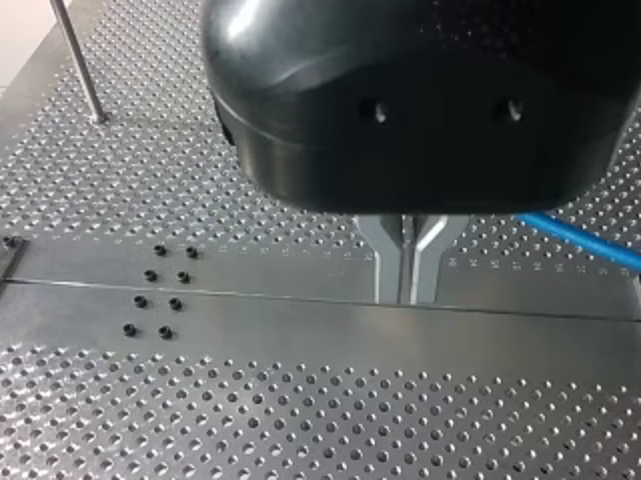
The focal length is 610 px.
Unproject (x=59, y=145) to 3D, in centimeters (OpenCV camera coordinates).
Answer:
(-28.7, -10.4, 69.7)

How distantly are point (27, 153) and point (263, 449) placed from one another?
0.439m

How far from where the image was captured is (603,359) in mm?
494

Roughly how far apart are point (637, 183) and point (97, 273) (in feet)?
1.814

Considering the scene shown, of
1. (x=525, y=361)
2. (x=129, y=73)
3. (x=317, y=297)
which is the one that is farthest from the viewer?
(x=129, y=73)

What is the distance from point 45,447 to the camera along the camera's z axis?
1.522ft

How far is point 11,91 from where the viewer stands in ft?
2.519

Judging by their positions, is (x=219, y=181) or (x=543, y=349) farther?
(x=219, y=181)

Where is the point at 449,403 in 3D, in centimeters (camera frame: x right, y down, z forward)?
(10.2, 13.0, 47.4)

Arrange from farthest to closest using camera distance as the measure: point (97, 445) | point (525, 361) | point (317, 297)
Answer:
point (317, 297)
point (525, 361)
point (97, 445)

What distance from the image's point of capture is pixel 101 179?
2.161 feet

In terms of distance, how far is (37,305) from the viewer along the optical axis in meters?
0.550

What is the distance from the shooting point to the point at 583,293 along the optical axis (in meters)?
0.539

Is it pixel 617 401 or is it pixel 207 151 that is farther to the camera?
pixel 207 151

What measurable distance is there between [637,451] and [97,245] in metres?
0.500

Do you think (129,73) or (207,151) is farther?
(129,73)

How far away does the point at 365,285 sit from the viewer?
21.81 inches

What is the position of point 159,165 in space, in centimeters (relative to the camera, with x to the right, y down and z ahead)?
(-17.3, -8.0, 67.2)

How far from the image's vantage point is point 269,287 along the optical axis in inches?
21.85

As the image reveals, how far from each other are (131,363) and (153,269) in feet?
0.326

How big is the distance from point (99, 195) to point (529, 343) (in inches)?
17.55

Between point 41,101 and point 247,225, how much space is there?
13.00 inches

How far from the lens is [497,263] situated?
56.6 cm
